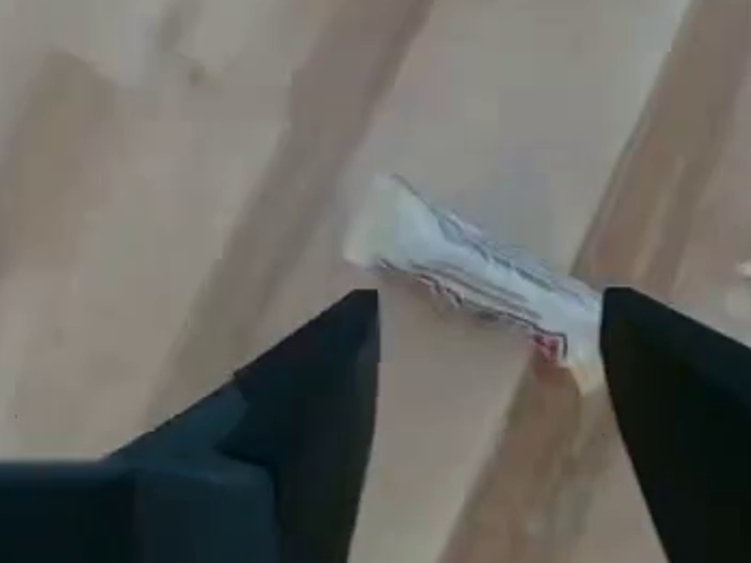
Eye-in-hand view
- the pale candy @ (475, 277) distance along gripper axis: 88 mm.
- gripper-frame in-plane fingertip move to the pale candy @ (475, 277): 1 mm right, then 35 mm down.
